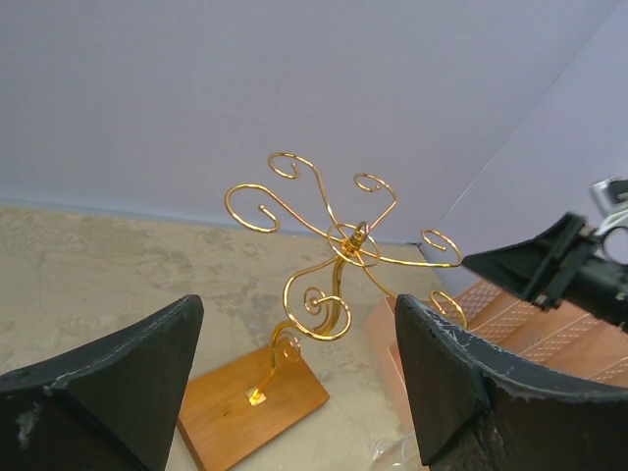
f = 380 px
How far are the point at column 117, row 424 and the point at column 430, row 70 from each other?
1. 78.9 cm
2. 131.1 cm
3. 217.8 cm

1. 78.9 cm

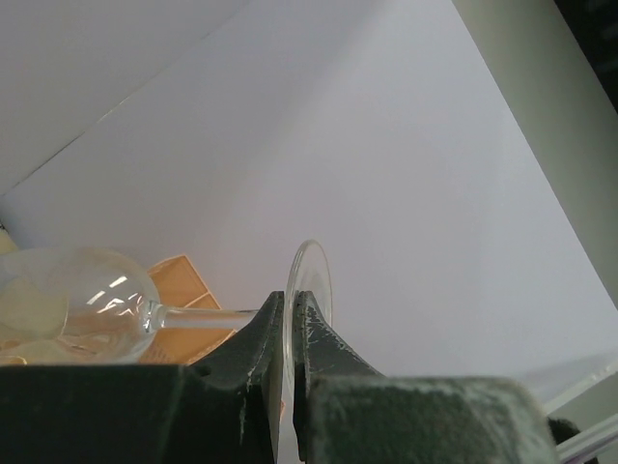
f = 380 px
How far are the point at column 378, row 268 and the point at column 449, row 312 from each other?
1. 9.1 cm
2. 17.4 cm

2. 17.4 cm

